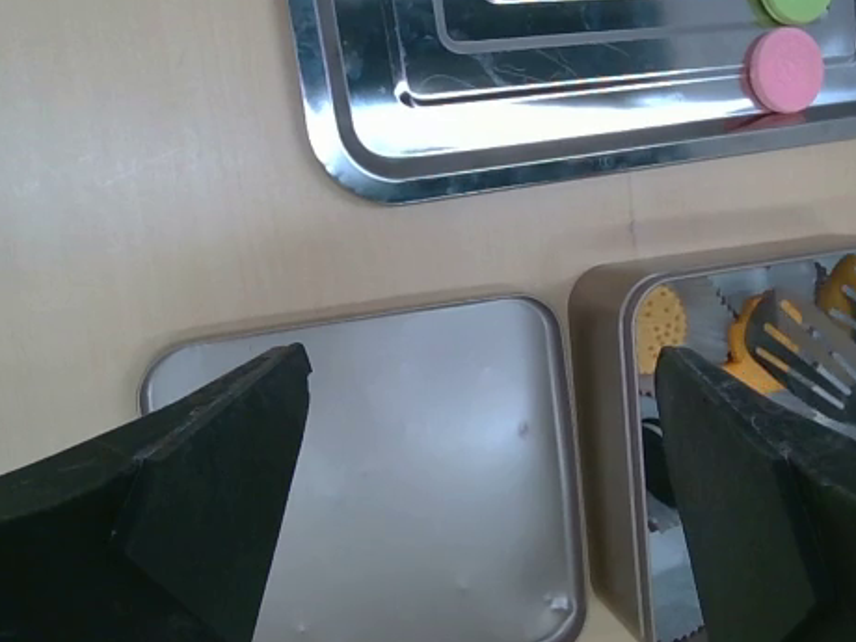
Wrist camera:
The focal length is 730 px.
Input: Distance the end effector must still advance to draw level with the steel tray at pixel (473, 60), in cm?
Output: Around 20 cm forward.
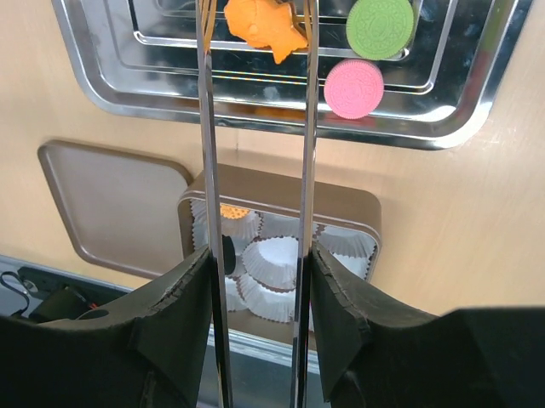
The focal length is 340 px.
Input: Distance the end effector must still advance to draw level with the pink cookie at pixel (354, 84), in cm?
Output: Around 15 cm forward.
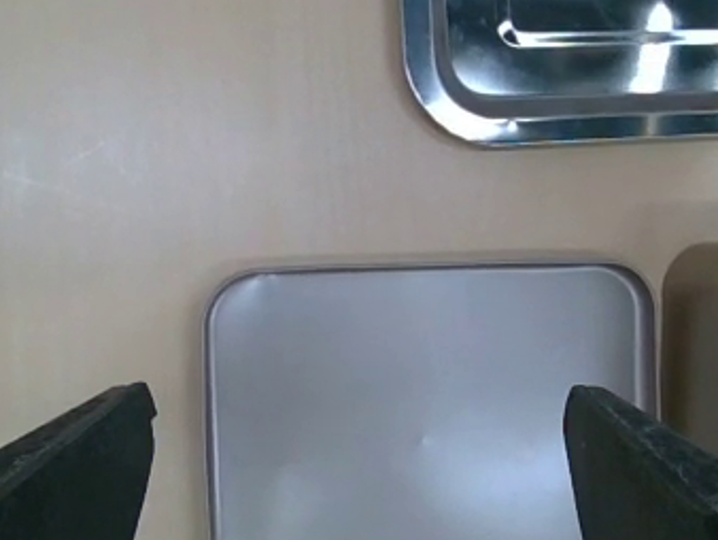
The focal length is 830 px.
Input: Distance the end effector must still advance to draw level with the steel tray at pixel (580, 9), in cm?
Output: Around 23 cm forward.
